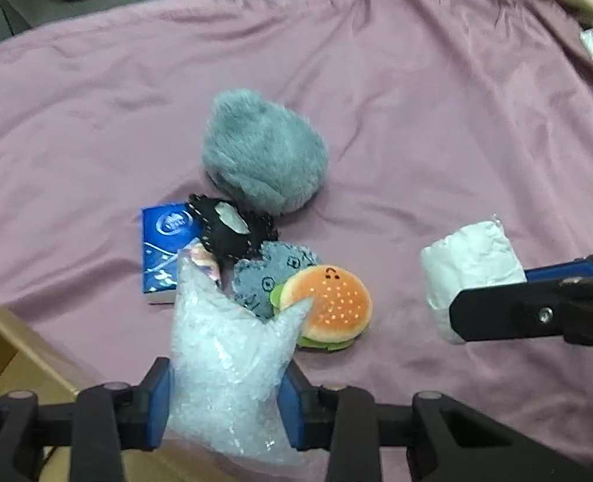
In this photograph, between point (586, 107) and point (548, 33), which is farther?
point (548, 33)

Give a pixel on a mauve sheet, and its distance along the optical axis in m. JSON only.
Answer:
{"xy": [437, 107], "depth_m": 0.407}

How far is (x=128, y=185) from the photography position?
342 millimetres

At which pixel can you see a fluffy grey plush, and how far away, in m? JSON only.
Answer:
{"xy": [264, 159], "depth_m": 0.283}

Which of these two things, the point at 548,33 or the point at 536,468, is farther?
the point at 548,33

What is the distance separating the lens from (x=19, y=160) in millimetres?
347

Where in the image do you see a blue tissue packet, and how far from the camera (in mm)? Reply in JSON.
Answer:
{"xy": [165, 248], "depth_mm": 296}

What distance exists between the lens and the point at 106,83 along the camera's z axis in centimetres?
39.5

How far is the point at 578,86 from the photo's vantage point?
0.461 m

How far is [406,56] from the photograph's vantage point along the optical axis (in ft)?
1.459

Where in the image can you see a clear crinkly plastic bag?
[226,347]

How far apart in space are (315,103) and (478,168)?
16.1cm

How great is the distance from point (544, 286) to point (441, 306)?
4.4 cm

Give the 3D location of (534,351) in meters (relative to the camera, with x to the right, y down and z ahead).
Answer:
(0.180, 0.078, 0.285)

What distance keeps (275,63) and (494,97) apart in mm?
226

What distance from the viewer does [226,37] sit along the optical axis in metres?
0.443

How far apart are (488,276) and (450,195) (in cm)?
20.7

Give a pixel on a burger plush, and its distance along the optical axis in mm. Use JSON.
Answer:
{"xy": [329, 307], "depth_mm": 263}

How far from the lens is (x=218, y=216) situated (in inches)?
11.75

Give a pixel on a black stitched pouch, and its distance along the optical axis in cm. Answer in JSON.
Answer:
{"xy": [229, 226], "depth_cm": 29.7}

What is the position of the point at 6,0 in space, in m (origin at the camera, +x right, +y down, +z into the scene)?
(-0.409, -0.369, 0.469)

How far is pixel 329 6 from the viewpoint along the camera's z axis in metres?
0.492

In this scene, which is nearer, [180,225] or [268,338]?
[268,338]
